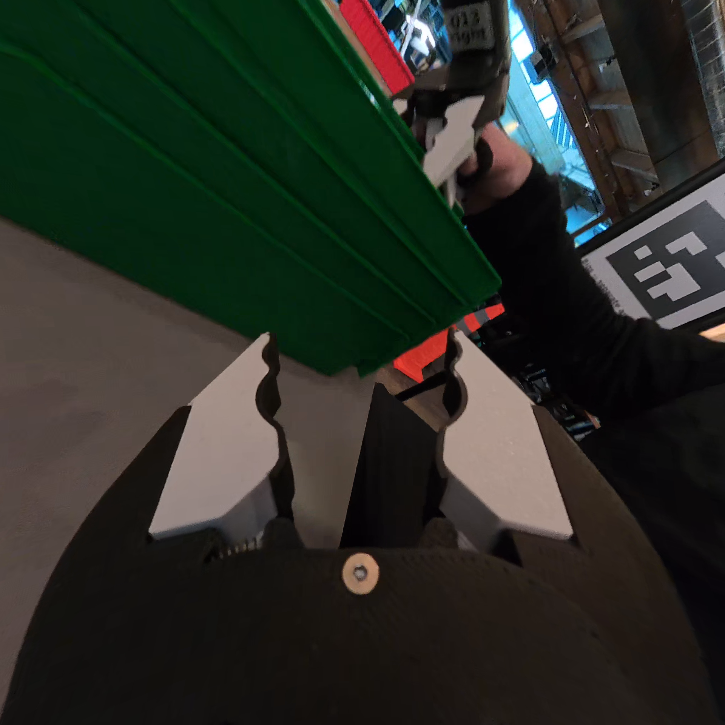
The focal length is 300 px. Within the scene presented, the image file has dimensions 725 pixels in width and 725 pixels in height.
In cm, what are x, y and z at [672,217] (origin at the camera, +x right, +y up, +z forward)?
(55.6, 26.0, 54.5)

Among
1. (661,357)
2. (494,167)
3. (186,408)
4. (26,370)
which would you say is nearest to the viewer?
(186,408)

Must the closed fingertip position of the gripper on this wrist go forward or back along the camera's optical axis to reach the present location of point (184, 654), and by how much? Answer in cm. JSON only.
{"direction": "back", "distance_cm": 11.0}

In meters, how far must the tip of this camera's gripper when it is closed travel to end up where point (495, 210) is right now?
0.268

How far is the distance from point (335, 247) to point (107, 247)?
5.49 inches

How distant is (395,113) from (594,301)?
33.7cm

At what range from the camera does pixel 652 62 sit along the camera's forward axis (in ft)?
9.349

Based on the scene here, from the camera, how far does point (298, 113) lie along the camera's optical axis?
0.463 ft

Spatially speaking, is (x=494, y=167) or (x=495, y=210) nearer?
(x=494, y=167)

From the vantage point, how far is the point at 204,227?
0.179m

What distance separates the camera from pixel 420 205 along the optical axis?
17.9 centimetres

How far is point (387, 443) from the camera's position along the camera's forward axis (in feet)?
1.195

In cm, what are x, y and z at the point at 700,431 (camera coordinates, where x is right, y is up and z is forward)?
(32.7, -6.7, 29.4)

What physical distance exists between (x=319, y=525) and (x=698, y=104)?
16.223 feet

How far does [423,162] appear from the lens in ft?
0.675

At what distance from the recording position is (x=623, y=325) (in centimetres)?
41.0

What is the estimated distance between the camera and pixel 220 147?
0.149 m

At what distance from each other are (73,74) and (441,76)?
25.5cm

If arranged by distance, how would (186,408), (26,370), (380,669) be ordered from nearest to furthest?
(380,669)
(186,408)
(26,370)

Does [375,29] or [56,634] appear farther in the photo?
[375,29]

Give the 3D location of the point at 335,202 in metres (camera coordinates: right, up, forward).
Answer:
(-0.015, 0.092, 0.175)

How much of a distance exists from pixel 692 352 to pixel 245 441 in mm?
517

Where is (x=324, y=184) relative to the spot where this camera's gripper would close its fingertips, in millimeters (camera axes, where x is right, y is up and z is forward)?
(-21, 82, 15)

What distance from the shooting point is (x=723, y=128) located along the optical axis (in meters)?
2.706

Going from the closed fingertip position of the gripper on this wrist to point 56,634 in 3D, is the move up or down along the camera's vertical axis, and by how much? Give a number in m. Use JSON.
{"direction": "down", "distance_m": 0.057}

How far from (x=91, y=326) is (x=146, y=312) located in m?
0.033
